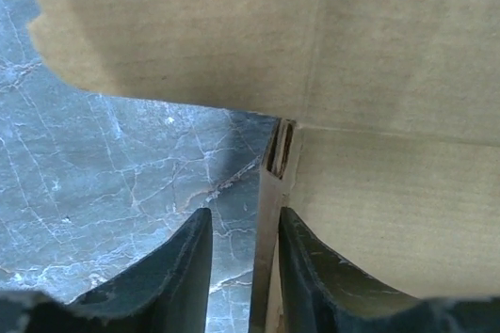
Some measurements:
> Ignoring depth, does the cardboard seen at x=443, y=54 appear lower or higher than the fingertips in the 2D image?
higher
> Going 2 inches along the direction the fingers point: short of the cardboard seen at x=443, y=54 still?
nope
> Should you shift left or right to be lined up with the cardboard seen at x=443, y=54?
right
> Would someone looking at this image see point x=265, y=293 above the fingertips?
nope
